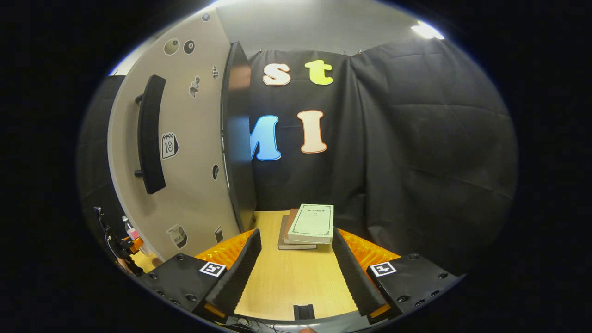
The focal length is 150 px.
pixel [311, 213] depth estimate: 58 centimeters
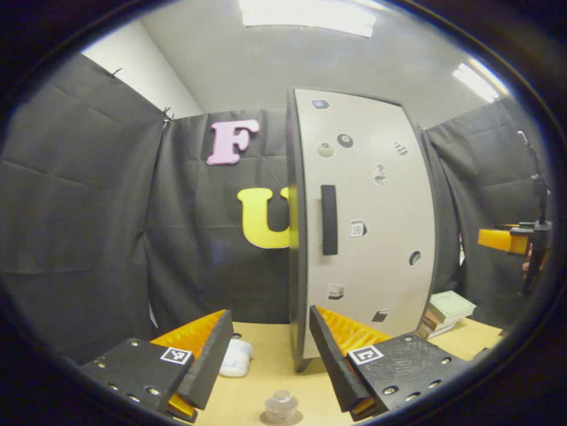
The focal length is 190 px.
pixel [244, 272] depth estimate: 84 centimeters
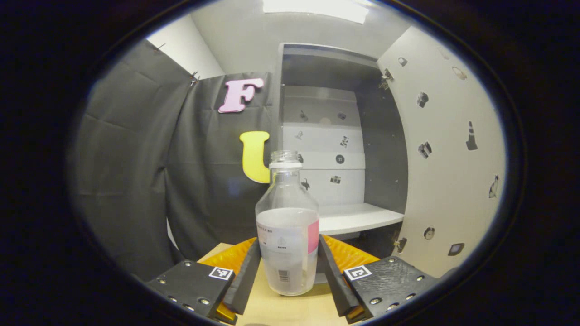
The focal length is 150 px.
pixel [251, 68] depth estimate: 209 centimeters
